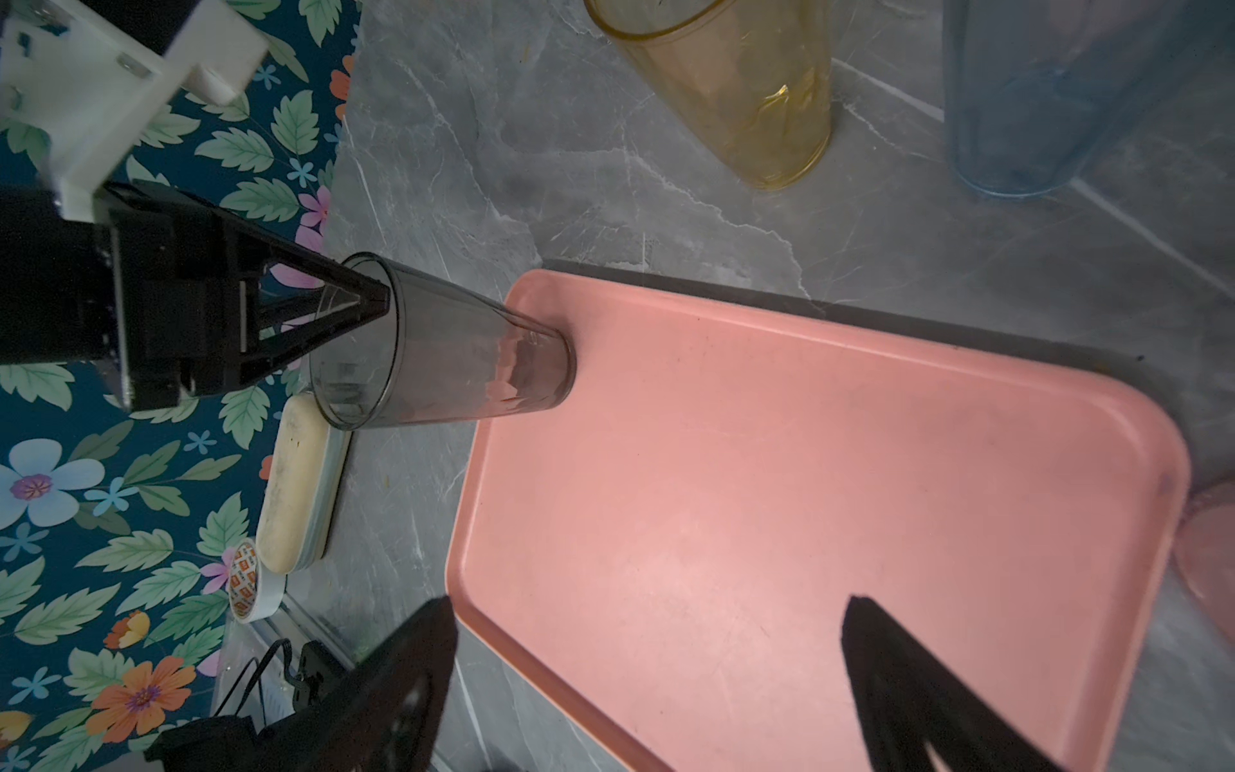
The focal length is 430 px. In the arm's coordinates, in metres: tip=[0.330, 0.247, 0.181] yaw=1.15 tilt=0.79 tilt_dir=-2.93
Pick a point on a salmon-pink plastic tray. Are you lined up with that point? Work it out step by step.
Salmon-pink plastic tray: pixel (769, 464)
Going straight down, the gripper lands at: (796, 517)
Gap right in the image ≈ -0.013 m
Gap up in the image ≈ 0.026 m
Image right, in the arm's axes = (cos(yaw), sin(yaw)) = (cos(1.15), sin(1.15)) = (0.408, 0.913)
Image up, in the arm's axes = (-sin(yaw), cos(yaw)) = (-0.913, 0.408)
Move = gap right × image right + gap up × image up = -0.013 × (0.408, 0.913) + 0.026 × (-0.913, 0.408) = (-0.029, -0.001) m
Target = tip + move = (0.330, 0.247) + (-0.029, -0.001) = (0.301, 0.246) m
Distance to move = √((-0.029)² + (-0.001)²) = 0.029 m
Lined up (within 0.02 m)? 0.029 ≥ 0.02, so no
